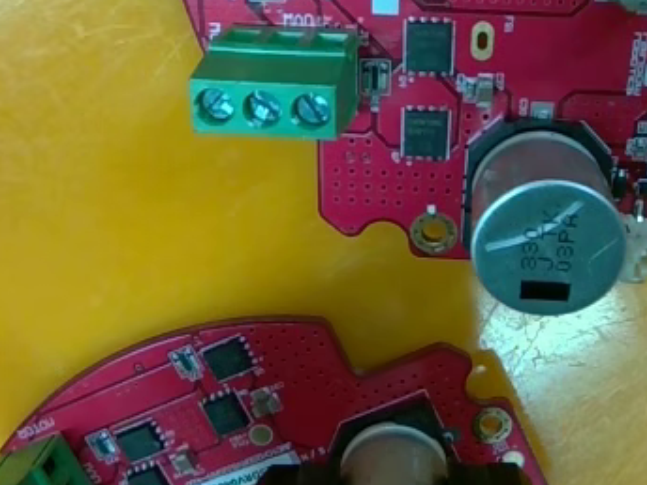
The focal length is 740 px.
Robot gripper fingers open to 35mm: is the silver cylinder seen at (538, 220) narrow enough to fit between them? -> Yes.
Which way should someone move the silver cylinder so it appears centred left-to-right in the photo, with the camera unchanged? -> Left.
